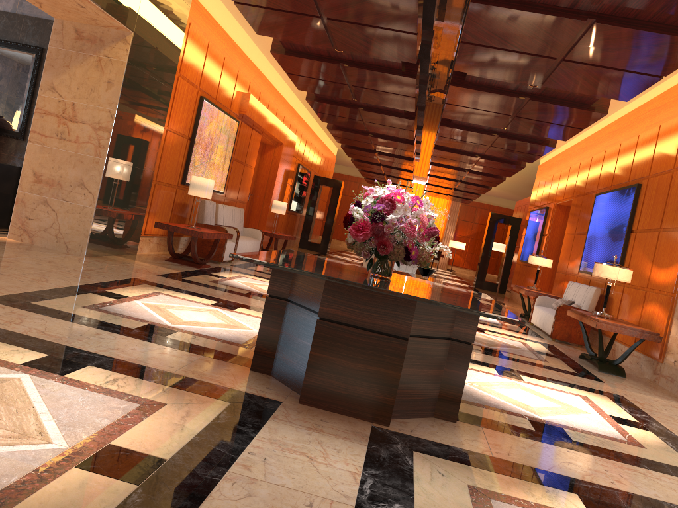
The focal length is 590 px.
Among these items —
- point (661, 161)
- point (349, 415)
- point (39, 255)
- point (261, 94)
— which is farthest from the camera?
point (261, 94)

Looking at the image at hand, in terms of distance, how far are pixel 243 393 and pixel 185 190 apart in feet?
22.6

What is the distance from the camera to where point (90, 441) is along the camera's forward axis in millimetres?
2262

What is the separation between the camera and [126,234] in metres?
7.88

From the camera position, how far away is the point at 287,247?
18.3 metres

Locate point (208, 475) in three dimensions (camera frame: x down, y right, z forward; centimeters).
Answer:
(92, -49, 219)

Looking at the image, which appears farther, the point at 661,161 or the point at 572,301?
the point at 572,301

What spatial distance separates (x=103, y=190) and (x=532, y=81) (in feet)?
17.8

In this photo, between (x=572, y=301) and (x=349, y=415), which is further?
(x=572, y=301)

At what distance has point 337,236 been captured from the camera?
102 ft

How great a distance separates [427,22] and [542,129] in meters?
2.76

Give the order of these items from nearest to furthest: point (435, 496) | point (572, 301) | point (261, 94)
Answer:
point (435, 496) → point (572, 301) → point (261, 94)

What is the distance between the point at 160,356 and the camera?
3.60m

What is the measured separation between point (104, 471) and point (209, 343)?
2123 millimetres

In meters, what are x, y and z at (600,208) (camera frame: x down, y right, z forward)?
(-0.38, 4.55, 10.19)

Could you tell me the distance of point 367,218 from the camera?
146 inches

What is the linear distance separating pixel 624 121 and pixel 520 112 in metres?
2.58

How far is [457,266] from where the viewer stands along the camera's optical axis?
30.4 metres

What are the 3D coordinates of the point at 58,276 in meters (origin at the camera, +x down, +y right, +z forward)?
(0.43, -2.59, 5.42)

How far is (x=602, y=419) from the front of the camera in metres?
4.52

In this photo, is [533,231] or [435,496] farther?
[533,231]

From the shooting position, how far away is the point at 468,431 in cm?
345

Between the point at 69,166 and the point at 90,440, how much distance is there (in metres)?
5.53
